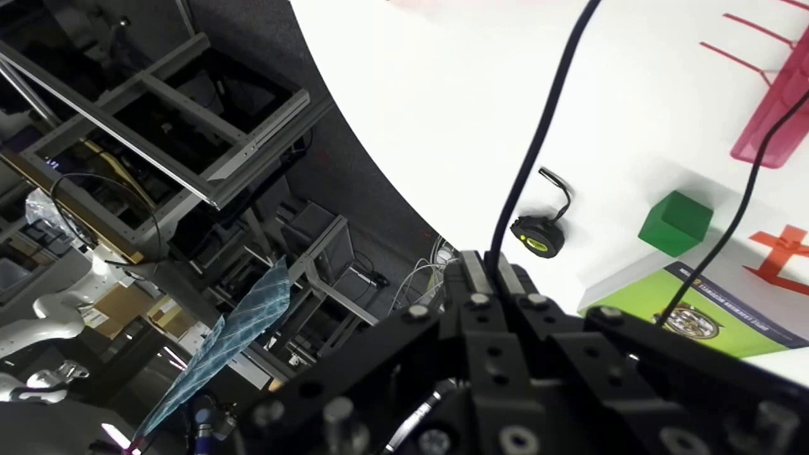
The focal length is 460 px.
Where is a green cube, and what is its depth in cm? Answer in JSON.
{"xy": [678, 218], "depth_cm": 55.0}
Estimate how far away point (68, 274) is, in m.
3.79
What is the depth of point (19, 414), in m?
4.68
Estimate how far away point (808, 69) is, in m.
0.37
